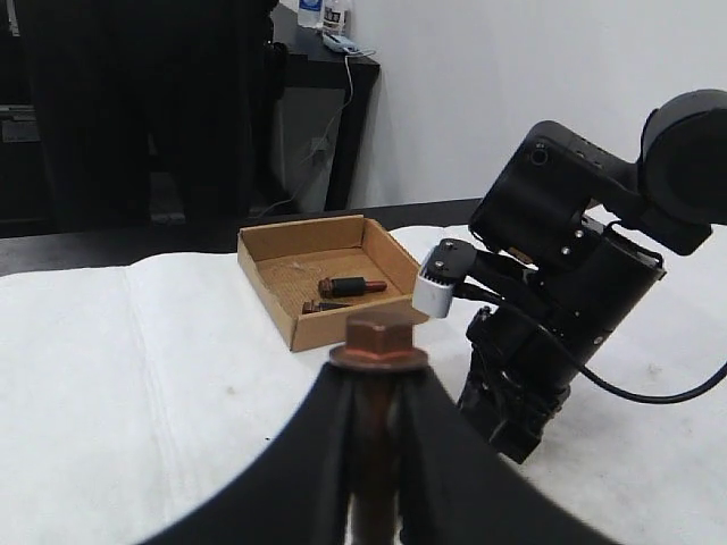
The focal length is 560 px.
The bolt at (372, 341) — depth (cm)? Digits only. 10.7
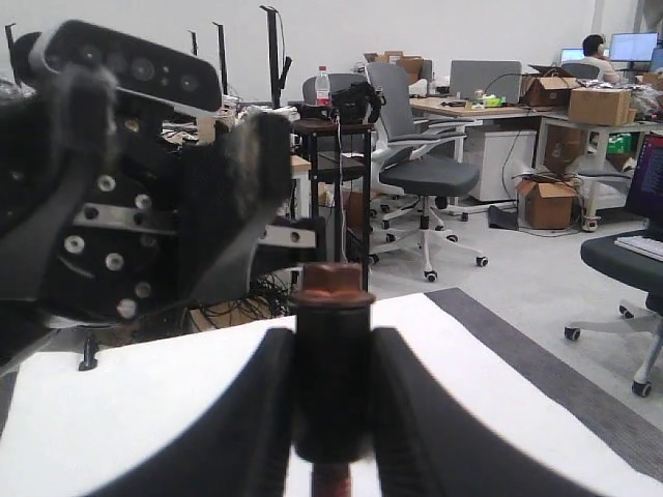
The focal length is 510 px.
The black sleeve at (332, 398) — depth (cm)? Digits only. 10.9
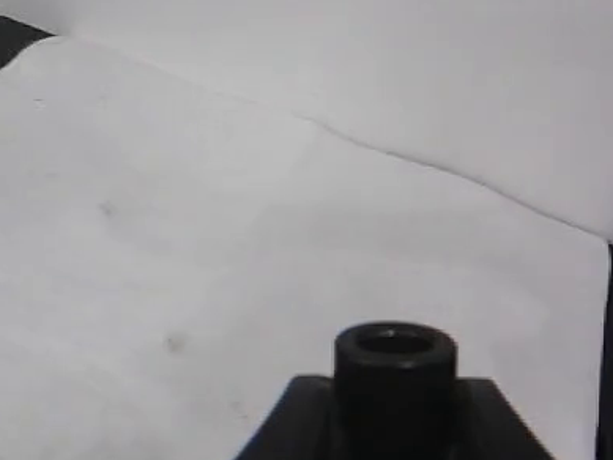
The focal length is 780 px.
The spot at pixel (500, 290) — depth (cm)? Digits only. 62.4
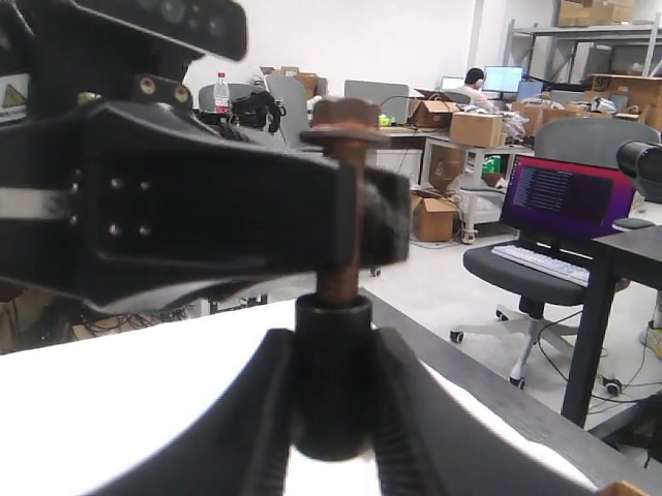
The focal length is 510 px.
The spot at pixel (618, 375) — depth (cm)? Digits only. 204.6
